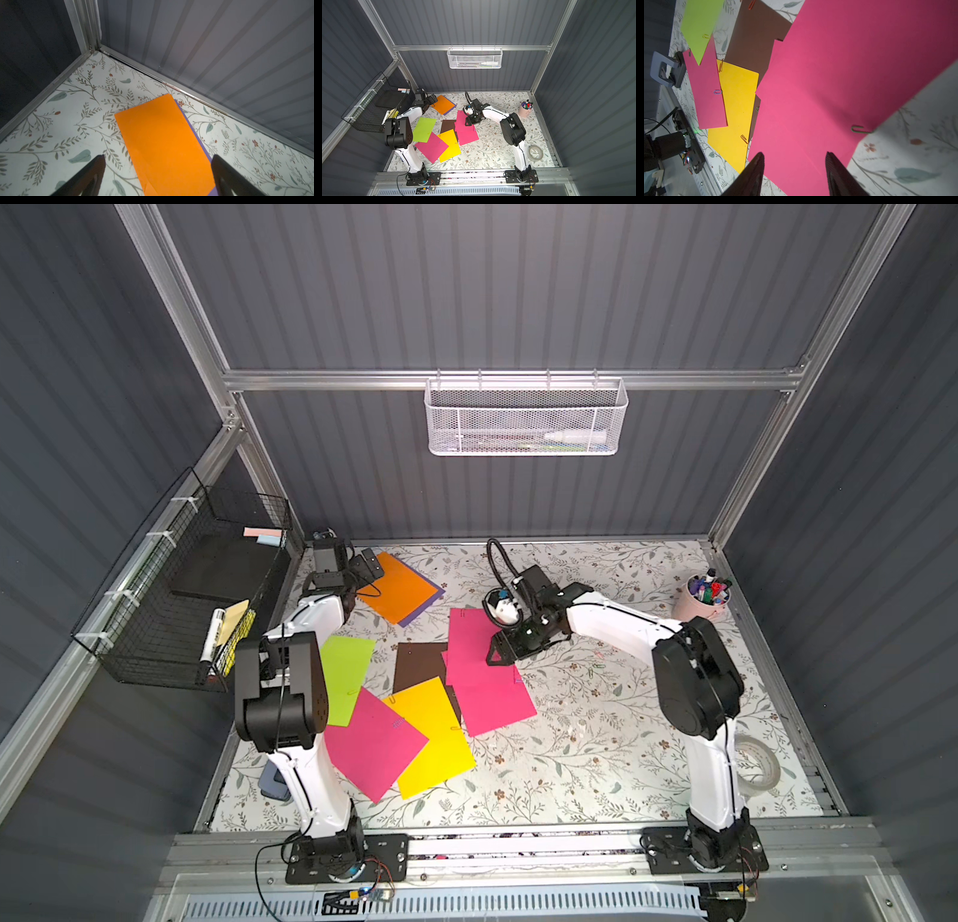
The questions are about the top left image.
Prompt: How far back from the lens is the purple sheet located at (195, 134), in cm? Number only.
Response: 27.1

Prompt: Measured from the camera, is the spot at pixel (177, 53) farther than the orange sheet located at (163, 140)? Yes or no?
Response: yes

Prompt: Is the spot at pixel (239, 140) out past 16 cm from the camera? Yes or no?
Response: yes

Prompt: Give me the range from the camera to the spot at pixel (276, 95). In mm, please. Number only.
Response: 285

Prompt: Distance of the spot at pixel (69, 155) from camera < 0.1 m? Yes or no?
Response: no

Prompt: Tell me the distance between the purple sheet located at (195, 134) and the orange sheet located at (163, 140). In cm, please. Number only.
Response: 8.8

